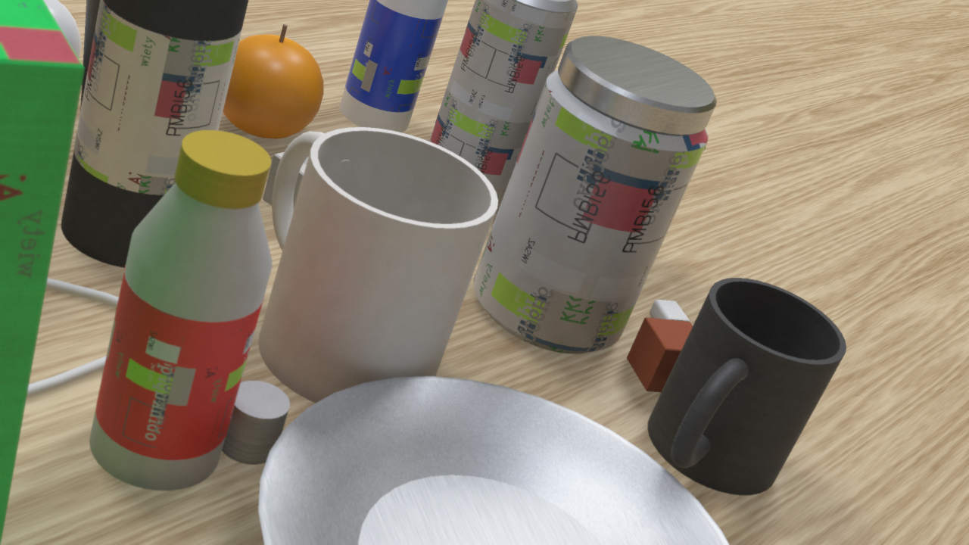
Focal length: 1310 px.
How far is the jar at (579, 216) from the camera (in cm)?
63.6
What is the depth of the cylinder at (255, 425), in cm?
50.5
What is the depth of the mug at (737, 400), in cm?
61.2
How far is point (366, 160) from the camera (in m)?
0.577
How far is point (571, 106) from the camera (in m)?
0.594
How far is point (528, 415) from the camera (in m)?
0.561
